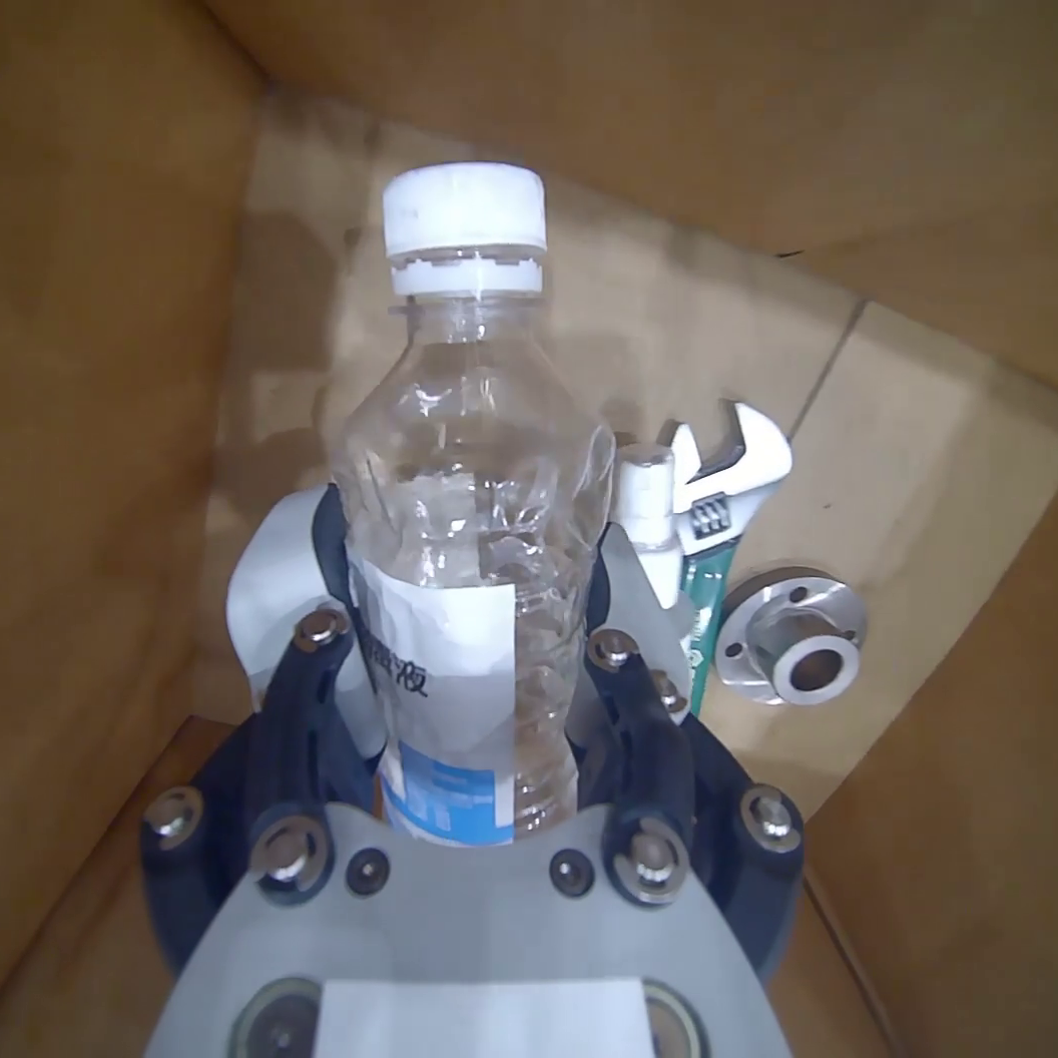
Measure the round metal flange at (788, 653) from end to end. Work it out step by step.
Actual size ≈ 5.1 cm
Opposite edges: (780, 704), (803, 567)
Apparent size = √((803 - 780)² + (704 - 567)²) = 139 px
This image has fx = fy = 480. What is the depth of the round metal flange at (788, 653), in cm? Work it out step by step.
Depth = focal length × actual size / apparent size = 480 × 5.1 / 139 = 17.6 cm
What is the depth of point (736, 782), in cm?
7.3
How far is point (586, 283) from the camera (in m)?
0.140
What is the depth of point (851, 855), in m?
0.202
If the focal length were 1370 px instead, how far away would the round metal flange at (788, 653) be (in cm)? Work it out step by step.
Depth = focal length × actual size / apparent size = 1370 × 5.1 / 139 = 50.3 cm
